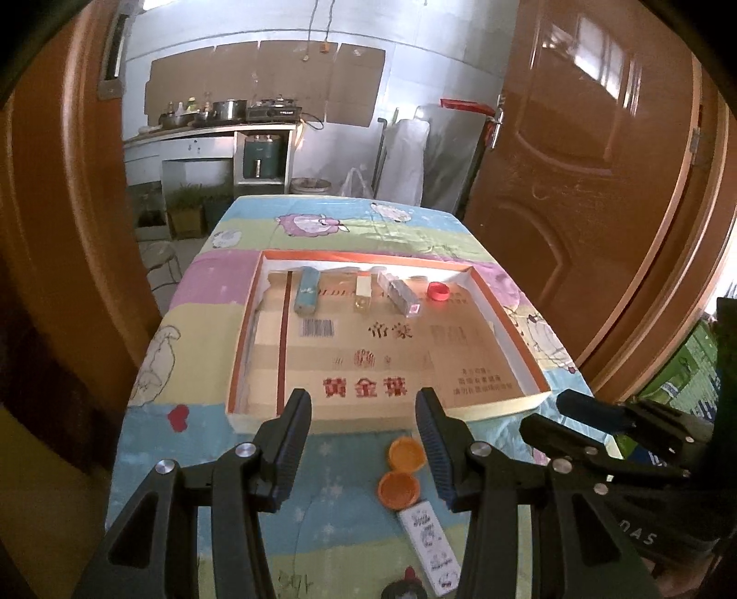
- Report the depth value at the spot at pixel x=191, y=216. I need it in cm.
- About 149.8 centimeters.
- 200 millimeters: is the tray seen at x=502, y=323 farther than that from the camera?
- yes
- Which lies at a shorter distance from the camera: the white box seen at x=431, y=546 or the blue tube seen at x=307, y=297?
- The nearer one is the white box.
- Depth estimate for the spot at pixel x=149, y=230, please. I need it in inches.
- Approximately 57.6 inches.
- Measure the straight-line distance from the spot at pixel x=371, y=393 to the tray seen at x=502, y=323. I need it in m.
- I'd say 0.194 meters.
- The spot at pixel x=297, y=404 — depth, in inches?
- Somewhere near 4.1 inches.
